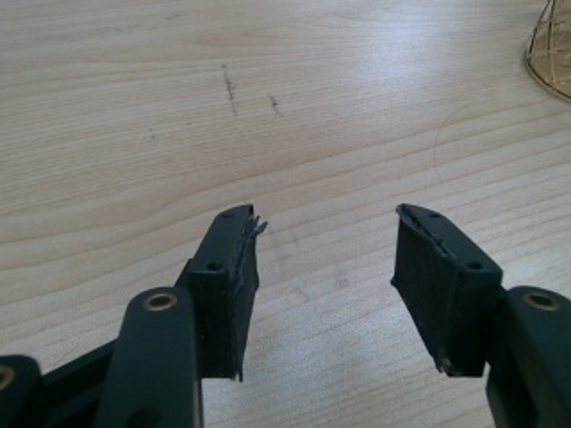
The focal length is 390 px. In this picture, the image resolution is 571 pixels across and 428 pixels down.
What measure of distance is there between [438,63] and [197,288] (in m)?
0.206

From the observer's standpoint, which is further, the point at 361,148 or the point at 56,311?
the point at 361,148

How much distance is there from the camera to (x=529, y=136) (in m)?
0.192

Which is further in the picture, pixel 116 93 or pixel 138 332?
pixel 116 93

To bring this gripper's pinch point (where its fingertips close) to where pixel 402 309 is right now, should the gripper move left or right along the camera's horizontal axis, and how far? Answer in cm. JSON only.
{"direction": "right", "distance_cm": 3.3}

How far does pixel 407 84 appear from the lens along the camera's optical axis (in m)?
0.209

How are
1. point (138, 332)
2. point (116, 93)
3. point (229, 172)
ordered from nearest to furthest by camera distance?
point (138, 332), point (229, 172), point (116, 93)

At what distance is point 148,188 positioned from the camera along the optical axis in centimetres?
17.1

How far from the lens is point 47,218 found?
16.2 centimetres

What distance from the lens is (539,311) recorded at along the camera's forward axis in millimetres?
65

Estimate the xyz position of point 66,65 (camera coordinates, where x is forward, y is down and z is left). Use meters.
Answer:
(0.212, -0.083, 0.121)

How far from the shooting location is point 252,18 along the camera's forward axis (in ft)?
0.779

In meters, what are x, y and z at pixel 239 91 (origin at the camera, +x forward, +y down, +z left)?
(0.204, -0.065, 0.024)

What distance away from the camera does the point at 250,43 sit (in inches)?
8.83

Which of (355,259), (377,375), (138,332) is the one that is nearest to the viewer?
(138,332)

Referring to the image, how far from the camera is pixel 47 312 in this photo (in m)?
0.142

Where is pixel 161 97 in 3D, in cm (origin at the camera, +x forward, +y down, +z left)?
(20.0, -6.1, 6.5)

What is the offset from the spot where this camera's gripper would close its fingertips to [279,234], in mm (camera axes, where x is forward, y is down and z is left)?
(48, 2, 13)

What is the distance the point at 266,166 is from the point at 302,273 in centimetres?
5.5

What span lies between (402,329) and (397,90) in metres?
0.128

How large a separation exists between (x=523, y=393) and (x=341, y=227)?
105mm

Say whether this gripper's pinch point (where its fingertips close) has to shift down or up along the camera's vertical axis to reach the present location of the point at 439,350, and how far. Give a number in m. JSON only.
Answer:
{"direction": "down", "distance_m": 0.022}

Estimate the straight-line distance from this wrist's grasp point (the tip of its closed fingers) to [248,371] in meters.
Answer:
0.057

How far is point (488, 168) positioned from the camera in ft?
0.592

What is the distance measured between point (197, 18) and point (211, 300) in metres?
0.217

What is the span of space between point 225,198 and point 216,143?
0.106ft

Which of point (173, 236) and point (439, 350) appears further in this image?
point (173, 236)
